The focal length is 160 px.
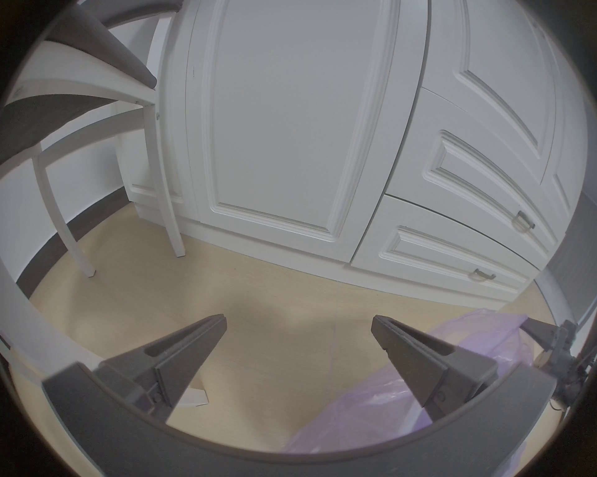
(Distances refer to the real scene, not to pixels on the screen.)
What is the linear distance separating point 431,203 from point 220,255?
511 millimetres

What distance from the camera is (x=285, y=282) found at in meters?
0.399

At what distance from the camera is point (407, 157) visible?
20.8 cm

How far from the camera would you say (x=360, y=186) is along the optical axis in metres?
0.256

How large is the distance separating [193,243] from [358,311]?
502 mm

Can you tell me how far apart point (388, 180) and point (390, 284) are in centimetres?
28.0

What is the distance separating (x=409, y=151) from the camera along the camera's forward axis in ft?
0.660

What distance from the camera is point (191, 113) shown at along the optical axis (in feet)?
0.750

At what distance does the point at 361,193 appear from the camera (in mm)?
263

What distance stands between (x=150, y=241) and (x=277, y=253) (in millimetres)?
433

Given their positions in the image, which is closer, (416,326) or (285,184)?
(285,184)

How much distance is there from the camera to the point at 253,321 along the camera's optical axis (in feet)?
1.007

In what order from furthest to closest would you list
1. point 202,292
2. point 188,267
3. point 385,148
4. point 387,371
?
point 188,267, point 202,292, point 387,371, point 385,148

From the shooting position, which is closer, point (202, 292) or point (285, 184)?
point (285, 184)

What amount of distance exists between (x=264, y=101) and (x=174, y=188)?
1.042 feet

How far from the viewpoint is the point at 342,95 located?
18.1 cm

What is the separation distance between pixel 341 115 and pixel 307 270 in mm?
351

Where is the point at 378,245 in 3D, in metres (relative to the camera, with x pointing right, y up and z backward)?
(0.168, -0.014, -0.316)

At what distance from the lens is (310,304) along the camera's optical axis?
0.360 m

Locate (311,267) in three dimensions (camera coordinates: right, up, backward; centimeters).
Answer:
(3.2, -7.3, -40.9)

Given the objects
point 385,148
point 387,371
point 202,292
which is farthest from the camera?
point 202,292

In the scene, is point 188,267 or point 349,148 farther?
point 188,267

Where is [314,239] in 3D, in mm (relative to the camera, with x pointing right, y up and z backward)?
(35, -1, -343)
